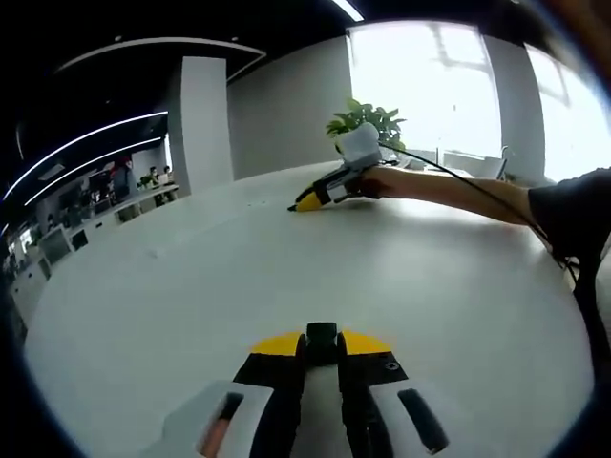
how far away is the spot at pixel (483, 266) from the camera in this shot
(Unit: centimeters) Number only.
18
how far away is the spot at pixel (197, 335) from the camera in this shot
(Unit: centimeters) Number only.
13
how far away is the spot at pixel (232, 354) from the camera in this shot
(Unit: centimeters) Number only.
12
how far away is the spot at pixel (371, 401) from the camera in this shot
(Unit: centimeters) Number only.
5
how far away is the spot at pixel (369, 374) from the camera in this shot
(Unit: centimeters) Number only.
7
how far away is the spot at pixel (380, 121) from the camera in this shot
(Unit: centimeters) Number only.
72
